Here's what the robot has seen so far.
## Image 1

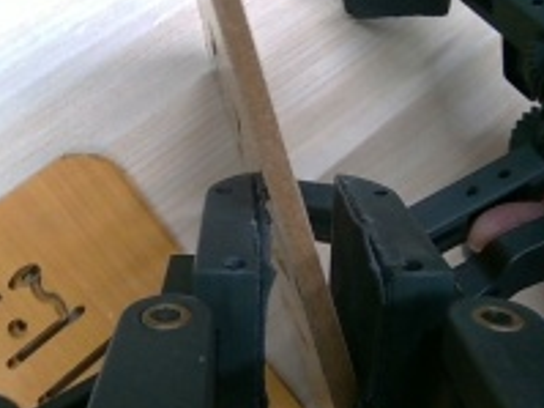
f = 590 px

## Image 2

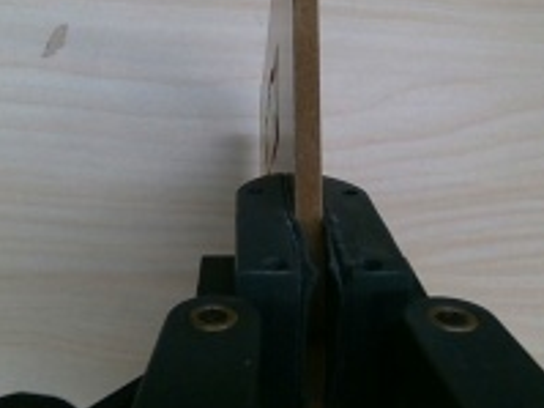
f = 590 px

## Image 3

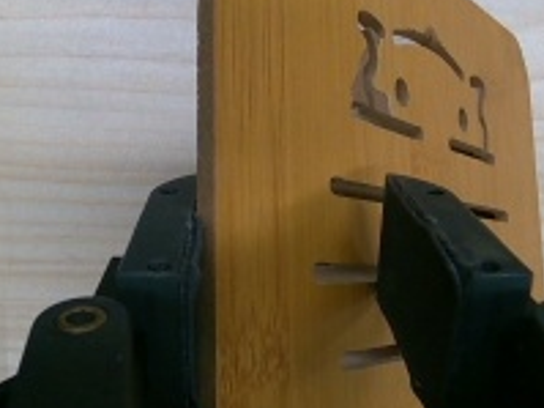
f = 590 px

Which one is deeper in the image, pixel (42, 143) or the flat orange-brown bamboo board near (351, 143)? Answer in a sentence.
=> Pixel (42, 143) is further.
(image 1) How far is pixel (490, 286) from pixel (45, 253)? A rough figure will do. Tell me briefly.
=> Roughly 13 cm.
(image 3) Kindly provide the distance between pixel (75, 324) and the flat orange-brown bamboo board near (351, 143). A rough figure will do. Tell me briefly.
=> About 6 cm apart.
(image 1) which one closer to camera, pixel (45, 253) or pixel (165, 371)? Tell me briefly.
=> Should be pixel (165, 371).
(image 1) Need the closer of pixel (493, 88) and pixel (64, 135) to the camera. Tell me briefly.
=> Going with pixel (64, 135).
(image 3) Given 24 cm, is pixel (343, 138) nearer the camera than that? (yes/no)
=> Yes.
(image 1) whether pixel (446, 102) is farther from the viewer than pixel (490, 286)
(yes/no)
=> Yes.
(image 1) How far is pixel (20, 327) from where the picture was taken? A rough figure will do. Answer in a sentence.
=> Pixel (20, 327) sits about 18 cm away.
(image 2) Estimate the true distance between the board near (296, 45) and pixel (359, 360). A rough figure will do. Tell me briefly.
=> Somewhere around 5 cm.
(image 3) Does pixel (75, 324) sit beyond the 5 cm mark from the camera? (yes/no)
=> Yes.
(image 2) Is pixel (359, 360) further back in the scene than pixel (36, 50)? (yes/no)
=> No.
